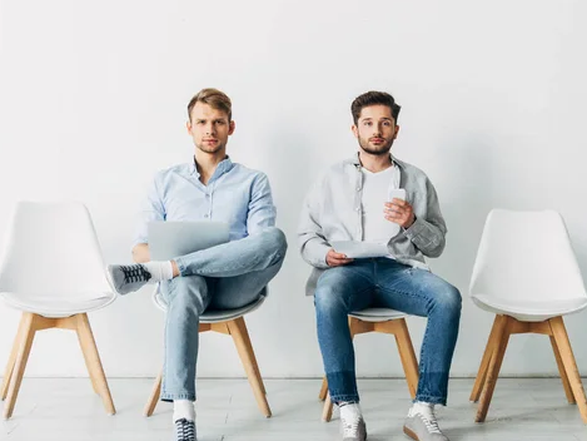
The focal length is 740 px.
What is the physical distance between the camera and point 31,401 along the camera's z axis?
292cm

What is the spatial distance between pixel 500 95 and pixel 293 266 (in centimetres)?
120

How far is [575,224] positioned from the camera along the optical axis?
3.32 meters

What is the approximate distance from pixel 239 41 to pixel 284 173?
2.02 ft

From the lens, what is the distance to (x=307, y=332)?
130 inches

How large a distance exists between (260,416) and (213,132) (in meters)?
1.08

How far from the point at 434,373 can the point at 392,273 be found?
42 cm

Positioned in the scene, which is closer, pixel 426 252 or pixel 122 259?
pixel 426 252

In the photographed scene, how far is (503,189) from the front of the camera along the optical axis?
3318mm

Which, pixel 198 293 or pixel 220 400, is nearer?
pixel 198 293

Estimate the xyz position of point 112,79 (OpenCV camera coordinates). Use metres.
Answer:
(-0.80, -0.62, 3.29)

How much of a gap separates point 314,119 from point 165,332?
51.9 inches

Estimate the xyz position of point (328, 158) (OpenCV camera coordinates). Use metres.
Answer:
(0.16, -0.28, 3.29)

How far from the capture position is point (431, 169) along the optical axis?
10.8 ft

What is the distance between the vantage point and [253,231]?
2765 mm

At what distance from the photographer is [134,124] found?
3295 millimetres

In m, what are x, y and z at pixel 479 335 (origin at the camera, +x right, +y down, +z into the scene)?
(0.84, 0.52, 3.32)

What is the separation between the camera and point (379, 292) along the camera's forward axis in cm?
263

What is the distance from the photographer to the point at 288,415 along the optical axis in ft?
8.95

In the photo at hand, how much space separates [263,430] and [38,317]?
94cm

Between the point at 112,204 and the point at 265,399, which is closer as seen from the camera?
the point at 265,399
